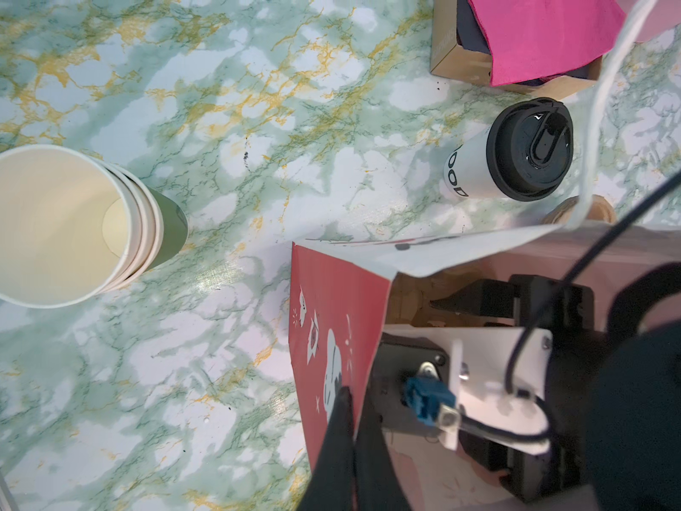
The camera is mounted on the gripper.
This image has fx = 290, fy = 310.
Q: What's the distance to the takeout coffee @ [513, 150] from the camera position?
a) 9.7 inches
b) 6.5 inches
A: a)
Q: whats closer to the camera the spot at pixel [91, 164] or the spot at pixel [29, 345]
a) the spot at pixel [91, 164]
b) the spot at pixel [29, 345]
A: a)
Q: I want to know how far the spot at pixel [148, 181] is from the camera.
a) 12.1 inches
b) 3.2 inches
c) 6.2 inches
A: a)
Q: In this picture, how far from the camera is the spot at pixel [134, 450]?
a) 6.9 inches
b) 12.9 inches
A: b)
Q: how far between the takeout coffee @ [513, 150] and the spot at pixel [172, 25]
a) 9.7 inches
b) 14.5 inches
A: b)
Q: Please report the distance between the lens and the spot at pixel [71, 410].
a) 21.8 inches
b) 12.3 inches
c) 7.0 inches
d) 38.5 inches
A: b)
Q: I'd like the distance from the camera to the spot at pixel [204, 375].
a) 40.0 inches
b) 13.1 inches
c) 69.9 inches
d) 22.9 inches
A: b)
